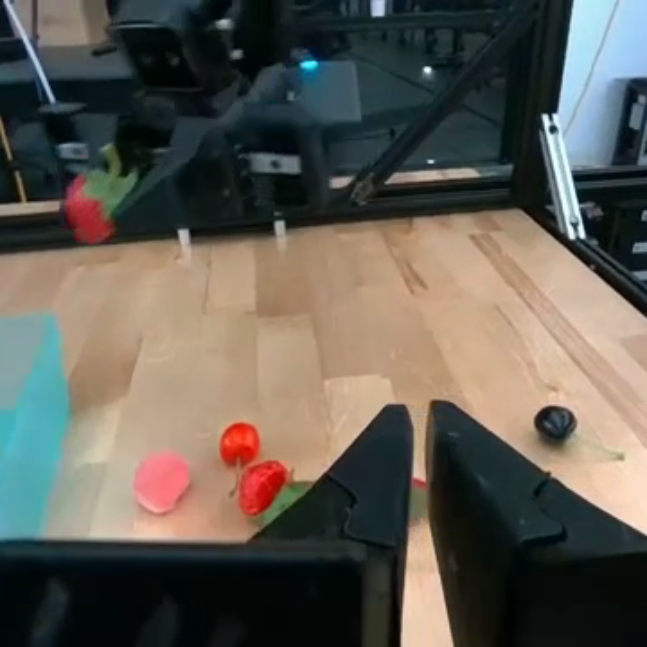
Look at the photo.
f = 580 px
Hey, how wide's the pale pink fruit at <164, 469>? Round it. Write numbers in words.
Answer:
Three centimetres.
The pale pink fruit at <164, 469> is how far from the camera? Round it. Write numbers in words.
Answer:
Thirty-two centimetres.
